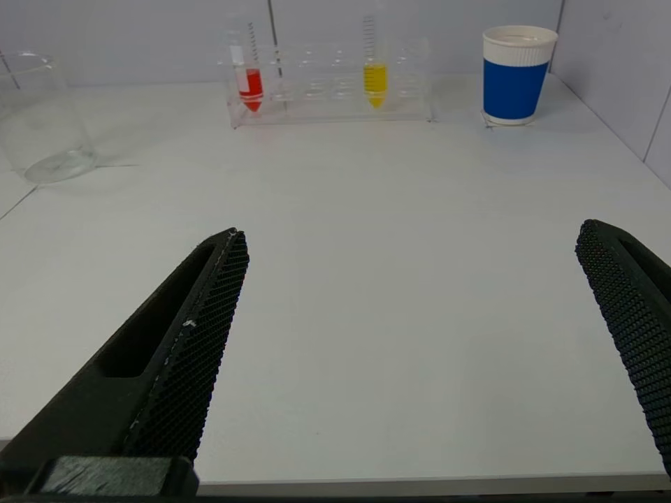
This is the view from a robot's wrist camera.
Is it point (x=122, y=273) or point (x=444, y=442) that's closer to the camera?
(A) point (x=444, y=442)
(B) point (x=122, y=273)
A
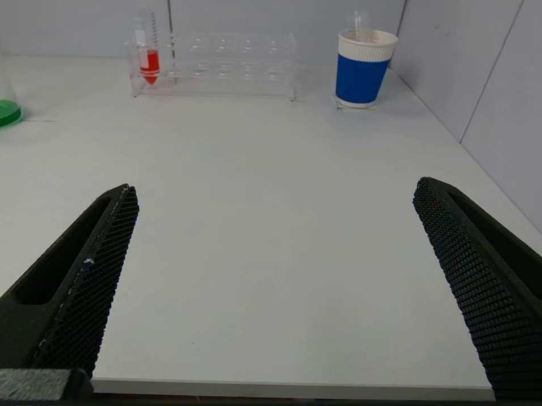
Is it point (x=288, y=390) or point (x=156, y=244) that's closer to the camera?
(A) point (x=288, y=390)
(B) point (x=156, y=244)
A
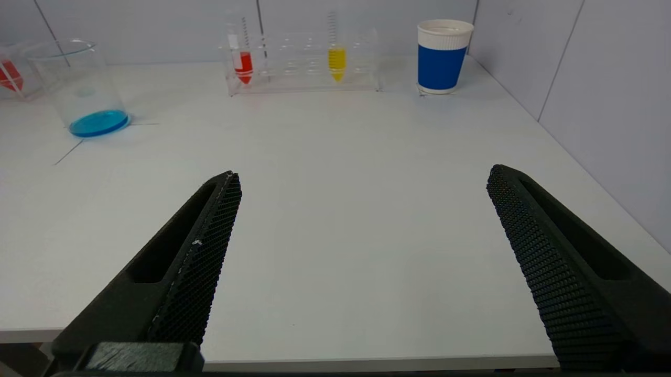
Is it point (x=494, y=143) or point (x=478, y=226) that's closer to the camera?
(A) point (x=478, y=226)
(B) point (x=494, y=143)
A
